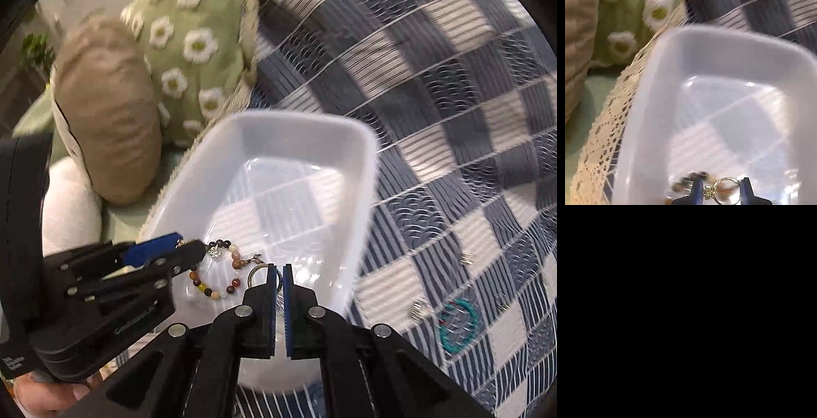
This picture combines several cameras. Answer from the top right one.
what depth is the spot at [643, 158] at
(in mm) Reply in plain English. Somewhere near 149 mm.
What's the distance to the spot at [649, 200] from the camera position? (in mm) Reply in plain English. It's about 148 mm away.
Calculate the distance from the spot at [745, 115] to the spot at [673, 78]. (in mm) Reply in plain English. Estimated: 104 mm.
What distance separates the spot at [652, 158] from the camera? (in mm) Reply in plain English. I'd say 168 mm.
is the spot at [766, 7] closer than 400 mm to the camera Yes.
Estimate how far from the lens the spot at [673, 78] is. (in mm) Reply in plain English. Around 234 mm.
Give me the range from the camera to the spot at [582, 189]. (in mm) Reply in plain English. The depth is 167 mm.
